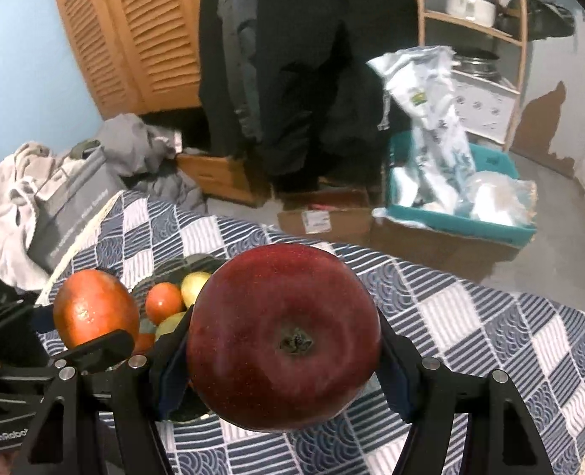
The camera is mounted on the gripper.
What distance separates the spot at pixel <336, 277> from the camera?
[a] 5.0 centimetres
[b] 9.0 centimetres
[b]
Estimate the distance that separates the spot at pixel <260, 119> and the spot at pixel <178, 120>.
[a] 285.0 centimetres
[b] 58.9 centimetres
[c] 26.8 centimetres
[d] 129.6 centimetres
[b]
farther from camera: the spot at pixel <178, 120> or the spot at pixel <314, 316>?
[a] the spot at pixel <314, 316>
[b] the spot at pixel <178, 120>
[b]
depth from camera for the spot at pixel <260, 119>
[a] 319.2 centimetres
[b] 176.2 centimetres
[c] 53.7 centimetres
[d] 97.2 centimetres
[c]
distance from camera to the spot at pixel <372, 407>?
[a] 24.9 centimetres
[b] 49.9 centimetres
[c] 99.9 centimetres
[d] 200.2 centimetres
[a]
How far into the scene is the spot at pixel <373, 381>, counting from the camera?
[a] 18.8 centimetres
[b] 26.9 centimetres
[b]
